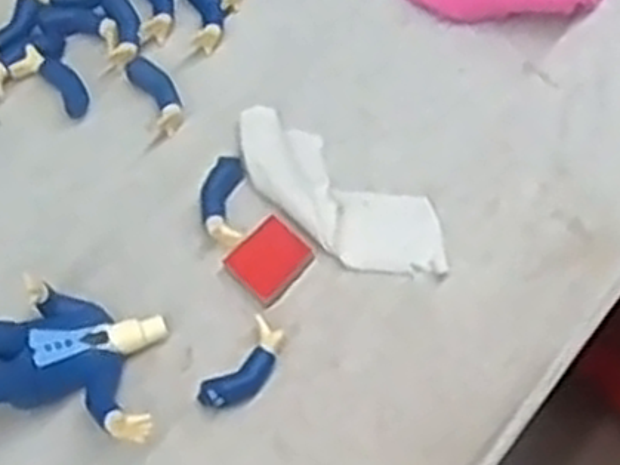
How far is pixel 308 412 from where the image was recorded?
30.3cm

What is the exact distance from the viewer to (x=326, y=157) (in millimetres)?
337

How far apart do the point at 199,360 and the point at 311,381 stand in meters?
0.03

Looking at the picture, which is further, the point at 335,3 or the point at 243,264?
the point at 335,3

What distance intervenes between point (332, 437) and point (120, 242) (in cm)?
8.7

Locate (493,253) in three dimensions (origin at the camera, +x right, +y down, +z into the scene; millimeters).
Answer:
(54, 6, 325)

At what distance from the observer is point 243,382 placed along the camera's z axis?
30.0 centimetres

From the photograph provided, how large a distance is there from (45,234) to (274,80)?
9.0cm

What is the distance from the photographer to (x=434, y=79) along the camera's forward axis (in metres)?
0.35

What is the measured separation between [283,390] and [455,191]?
82mm

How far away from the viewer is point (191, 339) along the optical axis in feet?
1.02

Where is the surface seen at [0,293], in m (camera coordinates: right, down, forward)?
(-0.092, 0.019, 0.313)

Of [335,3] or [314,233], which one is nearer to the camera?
[314,233]

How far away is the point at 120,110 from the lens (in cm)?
34.3

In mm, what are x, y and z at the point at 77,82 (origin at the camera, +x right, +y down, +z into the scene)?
(-76, -49, 343)

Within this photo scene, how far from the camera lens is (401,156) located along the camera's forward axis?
33.8cm

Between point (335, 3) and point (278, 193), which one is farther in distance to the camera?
point (335, 3)

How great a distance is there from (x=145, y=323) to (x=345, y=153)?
8.4cm

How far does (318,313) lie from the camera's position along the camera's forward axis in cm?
31.6

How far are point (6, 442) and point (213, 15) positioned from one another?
0.15m

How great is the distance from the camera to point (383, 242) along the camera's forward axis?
32.5cm
